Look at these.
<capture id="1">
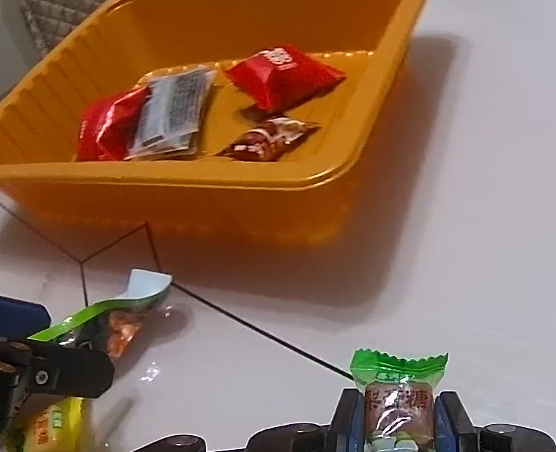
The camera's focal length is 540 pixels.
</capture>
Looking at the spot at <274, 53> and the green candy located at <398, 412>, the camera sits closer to the green candy located at <398, 412>.
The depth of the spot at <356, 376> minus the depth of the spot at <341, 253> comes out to -0.095 metres.
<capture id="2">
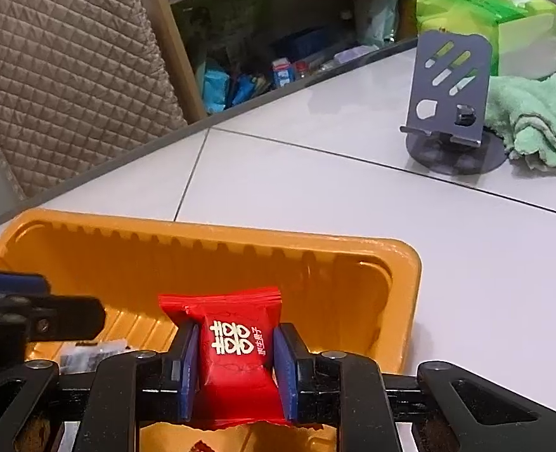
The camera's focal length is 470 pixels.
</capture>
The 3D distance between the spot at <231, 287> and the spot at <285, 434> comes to 0.085 metres.
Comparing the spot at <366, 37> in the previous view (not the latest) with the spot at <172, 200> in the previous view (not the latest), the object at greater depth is the spot at <366, 37> in the previous view (not the latest).
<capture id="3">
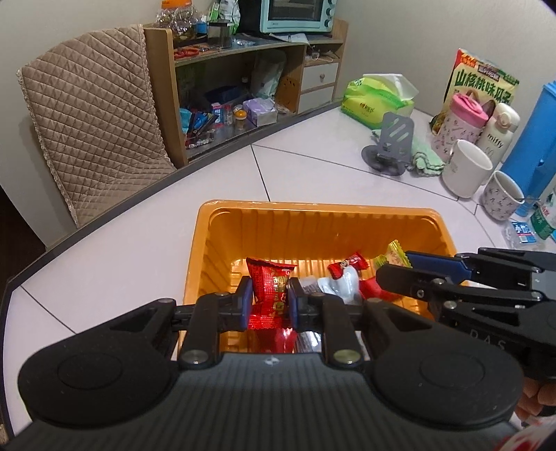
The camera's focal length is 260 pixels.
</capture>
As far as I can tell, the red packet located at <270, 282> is 0.152 metres from the camera.
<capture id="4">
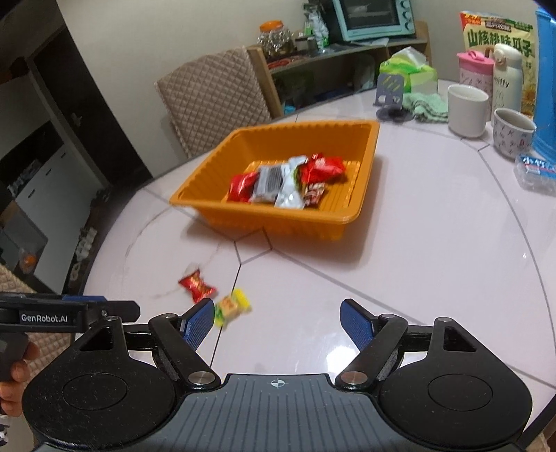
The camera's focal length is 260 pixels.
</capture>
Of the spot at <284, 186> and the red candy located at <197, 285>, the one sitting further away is the spot at <284, 186>.
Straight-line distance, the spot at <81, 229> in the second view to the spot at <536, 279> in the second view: 0.288 metres.
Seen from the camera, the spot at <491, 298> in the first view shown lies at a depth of 0.203 metres.
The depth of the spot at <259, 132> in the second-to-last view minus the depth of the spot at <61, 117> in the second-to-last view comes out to -0.095 metres.
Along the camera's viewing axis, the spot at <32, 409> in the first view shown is 0.224 metres out.
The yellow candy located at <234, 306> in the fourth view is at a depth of 0.280 metres.
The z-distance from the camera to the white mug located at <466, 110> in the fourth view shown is 0.322 metres.
